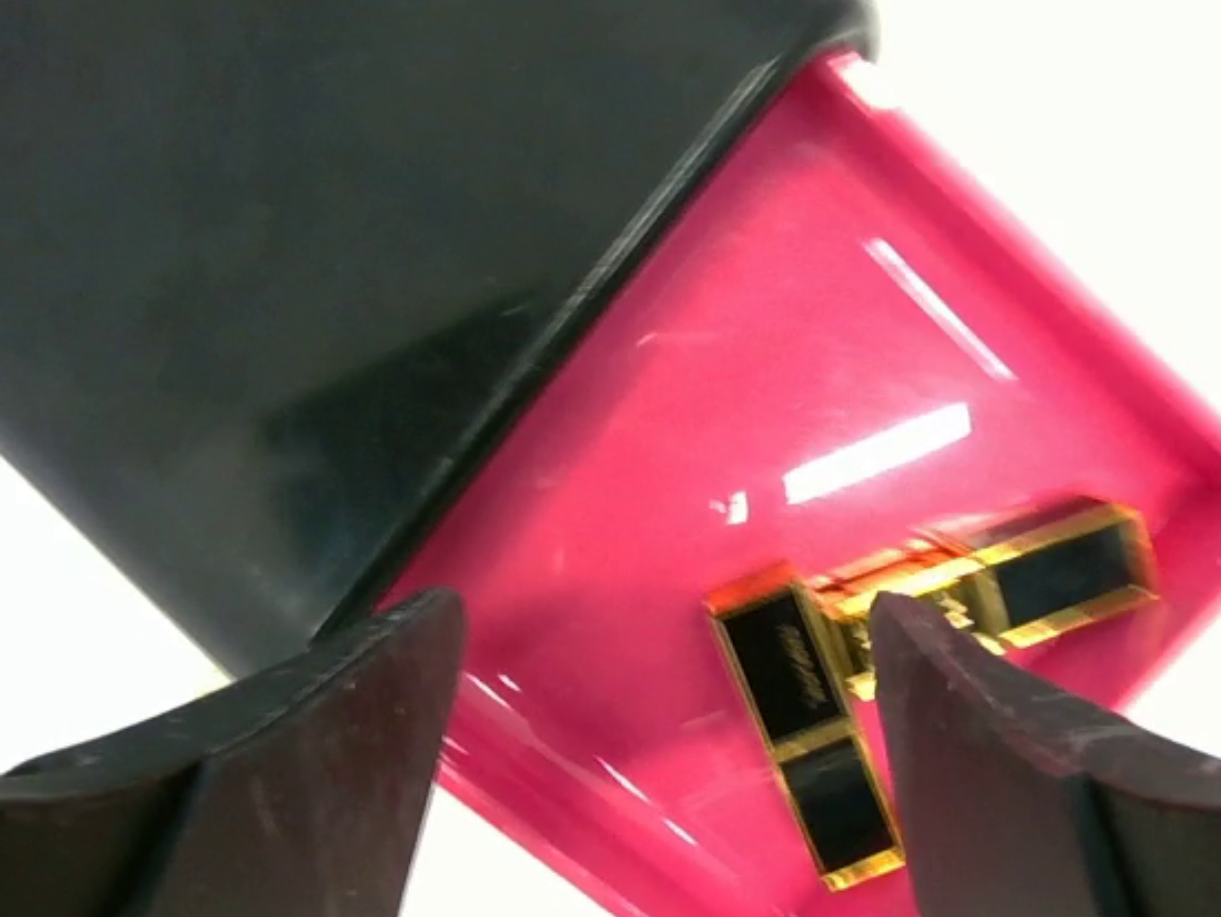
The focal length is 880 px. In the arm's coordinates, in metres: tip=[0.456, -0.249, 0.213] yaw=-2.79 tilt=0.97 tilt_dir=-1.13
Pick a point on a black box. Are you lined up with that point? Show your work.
Black box: at (334, 260)
Spot straight below the gripper: (704, 603)
Gap right in the picture ≈ -0.065 m
Gap up in the picture ≈ 0.066 m
Picture right, in the arm's axes = (cos(yaw), sin(yaw)) = (cos(-2.79), sin(-2.79)) = (-0.939, -0.344)
Picture up, in the arm's axes = (-sin(yaw), cos(yaw)) = (0.344, -0.939)
Move = gap right × picture right + gap up × picture up = -0.065 × (-0.939, -0.344) + 0.066 × (0.344, -0.939) = (0.084, -0.040) m
New position = tip + move = (0.456, -0.249) + (0.084, -0.040) = (0.540, -0.289) m
Distance to move = √(0.084² + (-0.040)²) = 0.093 m
Lined up (within 0.02 m)? 0.093 ≥ 0.02, so no
